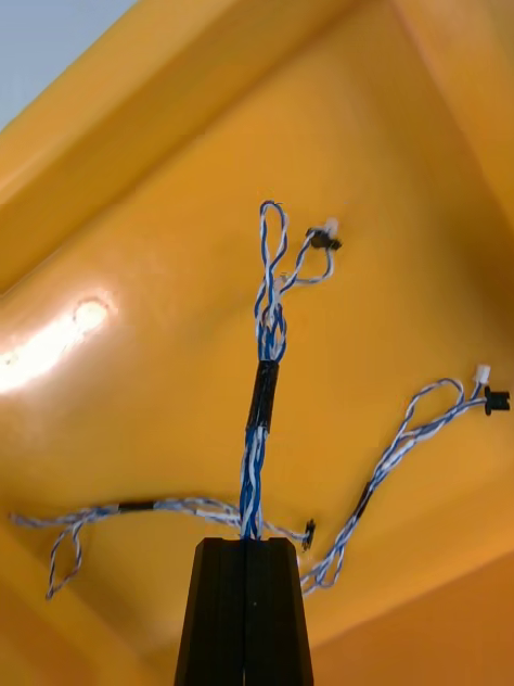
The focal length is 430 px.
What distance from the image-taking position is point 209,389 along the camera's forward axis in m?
0.208

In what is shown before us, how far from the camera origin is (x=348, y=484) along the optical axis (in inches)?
8.73

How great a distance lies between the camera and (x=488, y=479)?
220 millimetres

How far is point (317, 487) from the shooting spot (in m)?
0.223

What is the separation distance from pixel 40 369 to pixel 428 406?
190 millimetres

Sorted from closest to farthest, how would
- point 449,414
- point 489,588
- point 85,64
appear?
1. point 85,64
2. point 449,414
3. point 489,588

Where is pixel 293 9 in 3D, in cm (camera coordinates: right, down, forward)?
(1.2, -10.8, 13.7)

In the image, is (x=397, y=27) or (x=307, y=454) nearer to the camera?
(x=397, y=27)

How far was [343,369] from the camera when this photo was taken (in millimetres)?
203

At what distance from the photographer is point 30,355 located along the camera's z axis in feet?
0.677

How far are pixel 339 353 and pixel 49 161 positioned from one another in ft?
0.457

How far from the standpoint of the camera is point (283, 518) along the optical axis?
0.229 metres

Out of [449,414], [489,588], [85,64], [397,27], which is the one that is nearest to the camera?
[85,64]

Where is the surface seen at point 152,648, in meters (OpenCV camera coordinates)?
(-0.065, 0.190, 0.262)

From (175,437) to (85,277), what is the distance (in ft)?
0.294

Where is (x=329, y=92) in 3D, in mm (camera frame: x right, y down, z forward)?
(29, -100, 170)

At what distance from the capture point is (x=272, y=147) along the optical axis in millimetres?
177

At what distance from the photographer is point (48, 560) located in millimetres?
242

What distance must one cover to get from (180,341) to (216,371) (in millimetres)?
22

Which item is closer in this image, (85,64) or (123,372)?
(85,64)

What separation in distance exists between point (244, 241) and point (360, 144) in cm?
6.2

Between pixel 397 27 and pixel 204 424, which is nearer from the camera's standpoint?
pixel 397 27

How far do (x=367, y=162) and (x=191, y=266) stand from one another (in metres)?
0.086
